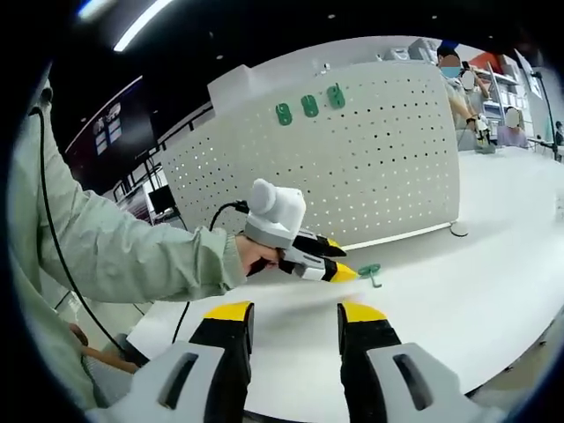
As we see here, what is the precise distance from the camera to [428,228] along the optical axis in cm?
34.7

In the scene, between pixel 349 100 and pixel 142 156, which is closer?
pixel 349 100

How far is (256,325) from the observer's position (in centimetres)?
28.0

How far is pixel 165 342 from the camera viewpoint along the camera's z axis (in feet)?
0.847

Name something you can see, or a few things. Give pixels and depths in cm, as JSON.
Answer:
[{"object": "hook", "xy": [371, 272], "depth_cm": 30.6}]

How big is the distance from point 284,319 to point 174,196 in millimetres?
428

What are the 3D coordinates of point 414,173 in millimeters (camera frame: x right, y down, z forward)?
(244, -86, 309)

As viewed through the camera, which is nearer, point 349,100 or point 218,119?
point 349,100

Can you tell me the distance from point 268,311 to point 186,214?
1.148 feet

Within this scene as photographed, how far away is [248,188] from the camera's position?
394mm

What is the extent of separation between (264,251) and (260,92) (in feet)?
9.677

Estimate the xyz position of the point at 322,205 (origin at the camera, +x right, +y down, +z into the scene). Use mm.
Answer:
(61, -21, 378)

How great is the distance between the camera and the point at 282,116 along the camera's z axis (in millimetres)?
317

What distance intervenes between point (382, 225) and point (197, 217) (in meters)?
0.461

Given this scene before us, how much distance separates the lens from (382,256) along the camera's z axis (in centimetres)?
34.5

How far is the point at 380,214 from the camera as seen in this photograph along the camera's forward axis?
36.0cm

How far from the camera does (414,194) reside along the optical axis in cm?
32.6

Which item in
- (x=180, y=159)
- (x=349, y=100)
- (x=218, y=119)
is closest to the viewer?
(x=349, y=100)
